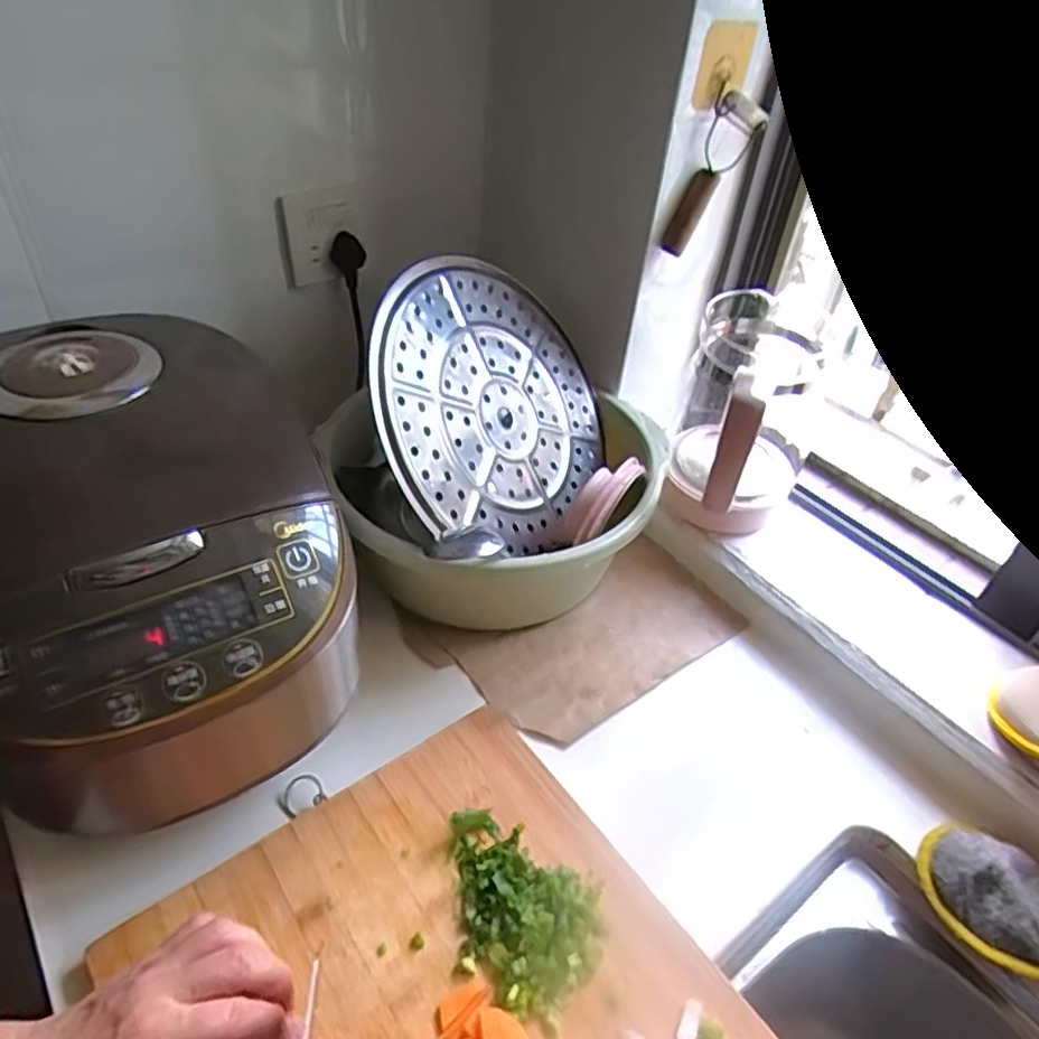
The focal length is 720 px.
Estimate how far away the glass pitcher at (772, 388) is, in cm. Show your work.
Edge pixels: (768, 292), (720, 514)
Actual size: about 20.7 cm
Size in pixels = sqrt((768 - 720)^2 + (514 - 292)^2) = 227 px
Depth = focal length * actual size / size in pixels = 720 * 20.7 / 227 = 65.7 cm
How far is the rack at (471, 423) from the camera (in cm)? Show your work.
Edge pixels: (458, 256), (458, 536)
Actual size: about 24.3 cm
Size in pixels = 536 - 256 = 280 px
Depth = focal length * actual size / size in pixels = 720 * 24.3 / 280 = 62.5 cm
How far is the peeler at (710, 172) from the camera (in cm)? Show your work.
Edge pixels: (754, 101), (657, 247)
Actual size: about 15.0 cm
Size in pixels = sqrt((754 - 657)^2 + (247 - 101)^2) = 175 px
Depth = focal length * actual size / size in pixels = 720 * 15.0 / 175 = 61.7 cm
